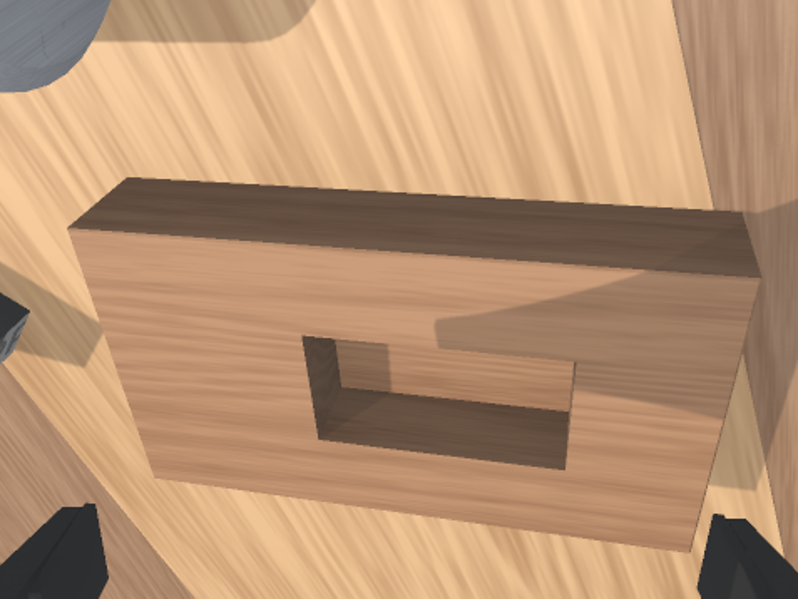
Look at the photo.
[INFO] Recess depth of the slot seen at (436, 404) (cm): 2.0
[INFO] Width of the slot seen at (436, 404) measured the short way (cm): 3.2
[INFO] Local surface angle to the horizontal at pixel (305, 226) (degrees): 90
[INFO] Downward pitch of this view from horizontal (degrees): 53
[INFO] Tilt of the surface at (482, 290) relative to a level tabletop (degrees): 0
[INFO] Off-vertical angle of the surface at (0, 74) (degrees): 19
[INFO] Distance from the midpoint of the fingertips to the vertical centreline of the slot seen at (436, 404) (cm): 2.0
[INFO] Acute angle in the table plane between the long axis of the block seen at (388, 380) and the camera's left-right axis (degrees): 3
